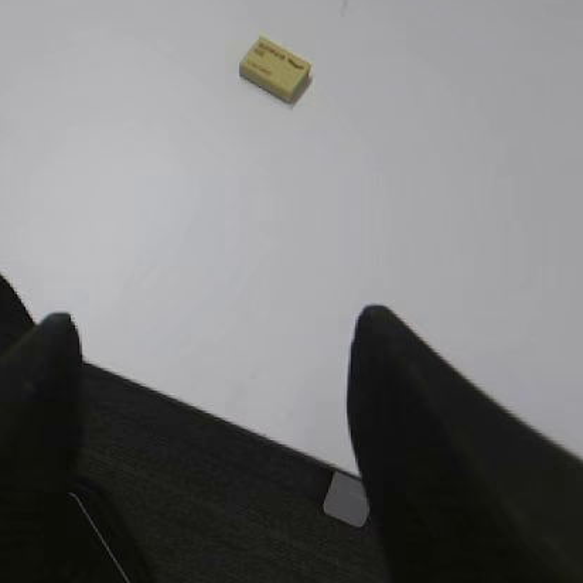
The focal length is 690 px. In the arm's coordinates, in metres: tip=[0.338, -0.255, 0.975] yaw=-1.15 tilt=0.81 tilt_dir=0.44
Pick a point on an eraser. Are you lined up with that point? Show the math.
Eraser: at (279, 72)
Spot straight below the gripper: (218, 479)
Gap right in the image: about 0.032 m
Gap up in the image: about 0.180 m
Image right, in the arm's axes = (cos(yaw), sin(yaw)) = (cos(-1.15), sin(-1.15)) = (0.408, -0.913)
Image up, in the arm's axes = (-sin(yaw), cos(yaw)) = (0.913, 0.408)
Move = gap right * image right + gap up * image up = 0.032 * (0.408, -0.913) + 0.180 * (0.913, 0.408) = (0.177, 0.044) m
Target = tip + move = (0.338, -0.255) + (0.177, 0.044) = (0.515, -0.211) m
Length of the move = sqrt(0.177^2 + 0.044^2) = 0.182 m
Lined up (within 0.02 m)? 0.182 >= 0.02, so no
